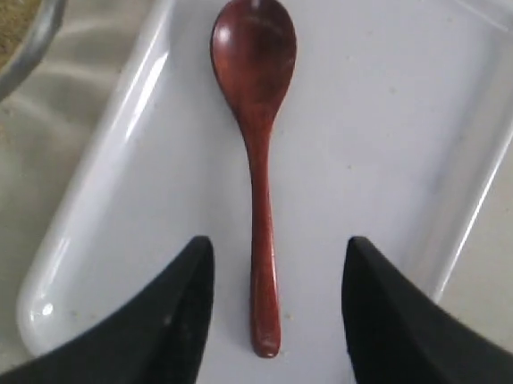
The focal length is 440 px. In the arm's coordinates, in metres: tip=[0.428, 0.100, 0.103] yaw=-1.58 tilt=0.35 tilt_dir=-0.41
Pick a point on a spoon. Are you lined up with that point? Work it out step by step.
Spoon: at (253, 40)
Spot straight below the gripper: (248, 204)
Gap right in the picture ≈ 0.000 m
Gap up in the picture ≈ 0.081 m
Picture right, in the arm's axes = (cos(yaw), sin(yaw)) = (cos(-1.58), sin(-1.58)) = (-0.009, -1.000)
Picture up, in the arm's axes = (-sin(yaw), cos(yaw)) = (1.000, -0.009)
Move = gap right * picture right + gap up * picture up = 0.000 * (-0.009, -1.000) + 0.081 * (1.000, -0.009) = (0.081, -0.001) m
Target = tip + move = (0.428, 0.100) + (0.081, -0.001) = (0.509, 0.099) m
Distance to move = sqrt(0.081^2 + (-0.001)^2) = 0.081 m
Lined up (within 0.02 m)? 0.081 >= 0.02, so no
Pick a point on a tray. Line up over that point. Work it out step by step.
Tray: at (420, 60)
Spot straight below the gripper: (248, 204)
Gap right in the picture ≈ 0.092 m
Gap up in the picture ≈ 0.079 m
Picture right, in the arm's axes = (cos(yaw), sin(yaw)) = (cos(-1.58), sin(-1.58)) = (-0.009, -1.000)
Picture up, in the arm's axes = (-sin(yaw), cos(yaw)) = (1.000, -0.009)
Move = gap right * picture right + gap up * picture up = 0.092 * (-0.009, -1.000) + 0.079 * (1.000, -0.009) = (0.078, -0.093) m
Target = tip + move = (0.428, 0.100) + (0.078, -0.093) = (0.506, 0.007) m
Distance to move = sqrt(0.078^2 + (-0.093)^2) = 0.121 m
Already lined up (within 0.02 m)? 0.121 >= 0.02, so no
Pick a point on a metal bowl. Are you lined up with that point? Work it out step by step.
Metal bowl: at (45, 27)
Spot straight below the gripper: (248, 204)
Gap right in the picture ≈ -0.096 m
Gap up in the picture ≈ 0.083 m
Picture right, in the arm's axes = (cos(yaw), sin(yaw)) = (cos(-1.58), sin(-1.58)) = (-0.009, -1.000)
Picture up, in the arm's axes = (-sin(yaw), cos(yaw)) = (1.000, -0.009)
Move = gap right * picture right + gap up * picture up = -0.096 * (-0.009, -1.000) + 0.083 * (1.000, -0.009) = (0.084, 0.095) m
Target = tip + move = (0.428, 0.100) + (0.084, 0.095) = (0.512, 0.195) m
Distance to move = sqrt(0.084^2 + 0.095^2) = 0.127 m
Lined up (within 0.02 m)? 0.127 >= 0.02, so no
